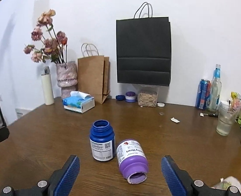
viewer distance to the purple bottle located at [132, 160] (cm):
24
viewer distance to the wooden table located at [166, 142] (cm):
39
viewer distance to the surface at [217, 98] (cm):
59
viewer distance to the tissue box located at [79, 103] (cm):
60
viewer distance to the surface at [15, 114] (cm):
122
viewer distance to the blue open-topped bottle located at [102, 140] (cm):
29
